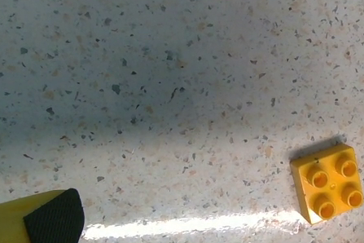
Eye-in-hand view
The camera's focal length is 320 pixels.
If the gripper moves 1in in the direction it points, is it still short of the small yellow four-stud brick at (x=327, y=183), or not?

Yes

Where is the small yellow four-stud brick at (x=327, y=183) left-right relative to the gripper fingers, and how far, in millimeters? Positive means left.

-45

